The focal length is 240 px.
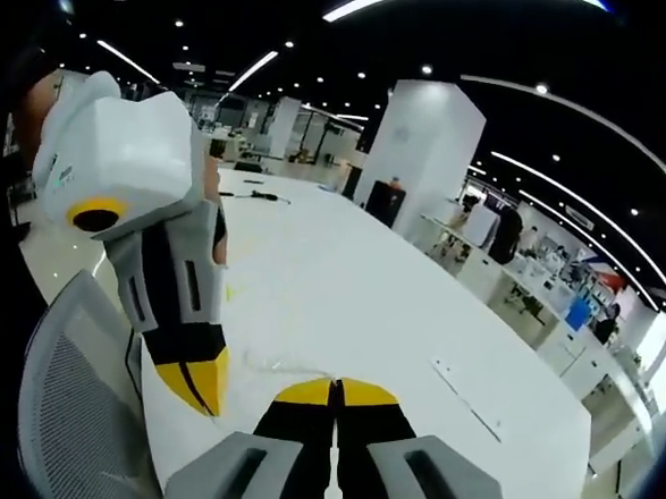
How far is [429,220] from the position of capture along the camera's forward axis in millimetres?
2506

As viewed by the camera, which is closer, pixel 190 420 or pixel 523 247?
pixel 190 420

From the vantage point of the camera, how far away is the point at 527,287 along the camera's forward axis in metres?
1.62

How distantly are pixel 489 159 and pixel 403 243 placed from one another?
16.296ft

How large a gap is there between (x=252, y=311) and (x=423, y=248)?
2.63 metres

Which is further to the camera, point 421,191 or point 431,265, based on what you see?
point 421,191

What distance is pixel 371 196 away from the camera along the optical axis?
2824 millimetres

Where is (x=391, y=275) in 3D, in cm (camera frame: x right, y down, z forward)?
(21.5, 9.2, 85.7)

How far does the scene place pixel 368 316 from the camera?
1.919 feet

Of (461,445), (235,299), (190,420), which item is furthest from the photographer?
(235,299)

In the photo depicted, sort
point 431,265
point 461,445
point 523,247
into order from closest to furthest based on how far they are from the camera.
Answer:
point 461,445 → point 431,265 → point 523,247

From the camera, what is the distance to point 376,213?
2.77 m

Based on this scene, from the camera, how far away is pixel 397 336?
55.0 cm

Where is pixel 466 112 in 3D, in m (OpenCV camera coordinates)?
(1.611, -1.692, 2.253)

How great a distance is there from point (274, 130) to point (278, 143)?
369 millimetres

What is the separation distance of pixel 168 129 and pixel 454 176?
10.398ft

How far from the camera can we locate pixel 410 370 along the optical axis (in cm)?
45.5

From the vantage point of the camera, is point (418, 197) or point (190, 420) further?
point (418, 197)

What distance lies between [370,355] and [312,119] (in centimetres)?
623.1

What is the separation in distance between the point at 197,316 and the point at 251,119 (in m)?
6.75

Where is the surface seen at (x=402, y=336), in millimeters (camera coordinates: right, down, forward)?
(173, 215, 556)

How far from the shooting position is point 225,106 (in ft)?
16.84

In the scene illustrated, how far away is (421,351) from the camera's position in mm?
523
